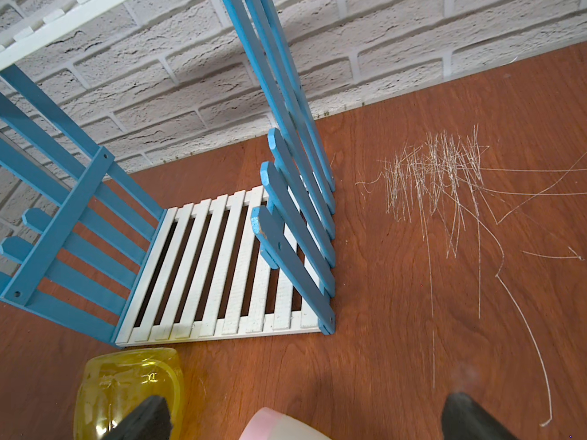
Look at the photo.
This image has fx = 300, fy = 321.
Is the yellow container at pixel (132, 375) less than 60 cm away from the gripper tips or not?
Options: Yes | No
Yes

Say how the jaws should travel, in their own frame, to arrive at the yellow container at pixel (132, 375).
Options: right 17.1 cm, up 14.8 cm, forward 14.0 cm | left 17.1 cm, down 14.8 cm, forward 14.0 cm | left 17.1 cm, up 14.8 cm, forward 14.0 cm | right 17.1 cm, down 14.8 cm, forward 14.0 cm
left 17.1 cm, down 14.8 cm, forward 14.0 cm

